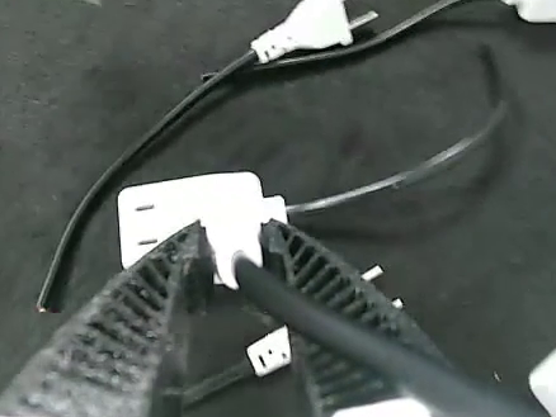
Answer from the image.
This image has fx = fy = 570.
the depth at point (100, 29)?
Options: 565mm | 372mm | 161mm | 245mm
245mm
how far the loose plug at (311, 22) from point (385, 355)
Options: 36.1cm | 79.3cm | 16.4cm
16.4cm
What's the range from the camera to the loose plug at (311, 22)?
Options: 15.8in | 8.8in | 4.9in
8.8in
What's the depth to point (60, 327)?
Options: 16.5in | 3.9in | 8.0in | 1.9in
8.0in
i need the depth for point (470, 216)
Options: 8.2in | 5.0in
8.2in
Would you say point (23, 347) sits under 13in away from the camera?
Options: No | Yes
Yes
